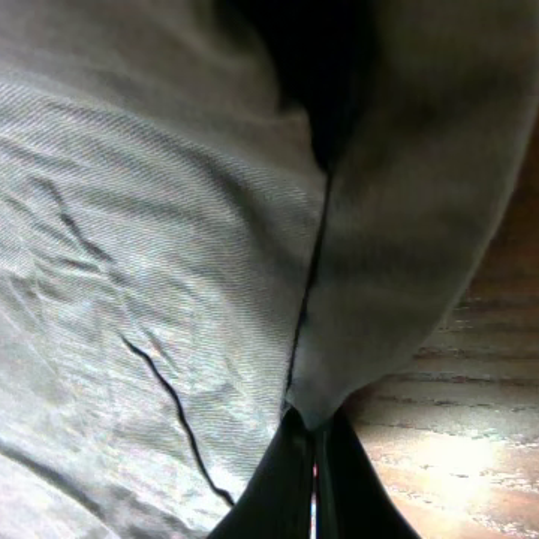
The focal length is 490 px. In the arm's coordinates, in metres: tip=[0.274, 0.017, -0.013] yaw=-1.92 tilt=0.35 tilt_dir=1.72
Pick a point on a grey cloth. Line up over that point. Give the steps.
Grey cloth: pixel (84, 178)
Spot straight below the gripper: (321, 431)
Gap right in the image ≈ -0.043 m
Gap up in the image ≈ 0.048 m
Image right, in the arm's axes = (cos(yaw), sin(yaw)) = (cos(-1.92), sin(-1.92)) = (-0.342, -0.940)
Image up, in the arm's axes = (-sin(yaw), cos(yaw)) = (0.940, -0.342)
Move = gap right × image right + gap up × image up = -0.043 × (-0.342, -0.940) + 0.048 × (0.940, -0.342) = (0.060, 0.024) m
Target = tip + move = (0.274, 0.017) + (0.060, 0.024) = (0.334, 0.041) m
Length of the move = √(0.060² + 0.024²) = 0.065 m
Lined up before moving (within 0.02 m)? 0.065 ≥ 0.02, so no
